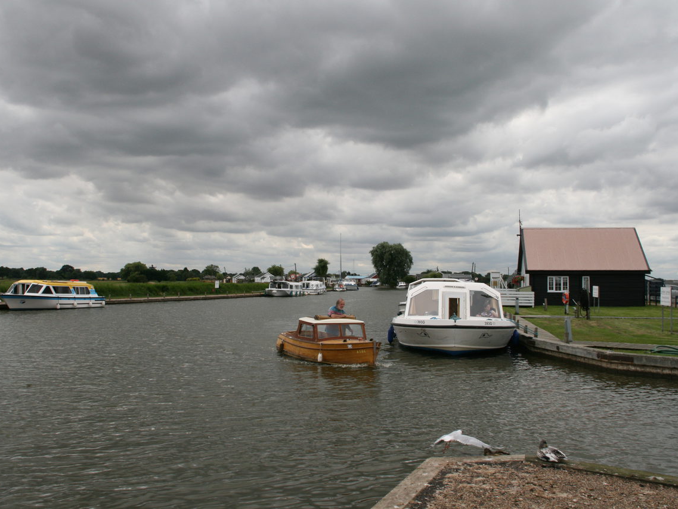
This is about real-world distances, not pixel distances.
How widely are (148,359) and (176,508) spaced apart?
49.8ft

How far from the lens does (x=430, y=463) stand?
8.02 m

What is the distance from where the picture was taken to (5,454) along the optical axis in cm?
1008

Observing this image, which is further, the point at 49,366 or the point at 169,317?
the point at 169,317

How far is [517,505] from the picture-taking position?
6234 millimetres

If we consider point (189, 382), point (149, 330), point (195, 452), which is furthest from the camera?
point (149, 330)

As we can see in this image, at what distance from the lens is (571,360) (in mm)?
19347

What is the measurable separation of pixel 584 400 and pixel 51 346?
938 inches

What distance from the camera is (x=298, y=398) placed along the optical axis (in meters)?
14.4

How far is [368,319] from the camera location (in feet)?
146

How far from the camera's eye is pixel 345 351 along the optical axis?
18.9m

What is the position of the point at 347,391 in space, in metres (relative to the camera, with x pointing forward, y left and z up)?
(15.38, -0.25, -4.11)

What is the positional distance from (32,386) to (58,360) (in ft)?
18.1

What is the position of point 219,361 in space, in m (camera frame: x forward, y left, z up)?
(21.07, 4.92, -4.43)

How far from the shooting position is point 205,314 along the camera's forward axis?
5053 cm

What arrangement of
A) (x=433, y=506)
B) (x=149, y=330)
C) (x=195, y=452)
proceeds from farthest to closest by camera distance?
(x=149, y=330) > (x=195, y=452) > (x=433, y=506)

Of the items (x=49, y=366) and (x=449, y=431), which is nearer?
(x=449, y=431)

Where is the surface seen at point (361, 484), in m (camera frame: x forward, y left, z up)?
(8.52, -0.37, -3.81)

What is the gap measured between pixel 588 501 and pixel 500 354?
17.2 metres

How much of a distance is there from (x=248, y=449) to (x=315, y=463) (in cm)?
155

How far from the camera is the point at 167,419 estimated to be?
40.9 ft

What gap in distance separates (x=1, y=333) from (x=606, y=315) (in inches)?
1447

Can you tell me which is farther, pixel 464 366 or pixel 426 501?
pixel 464 366
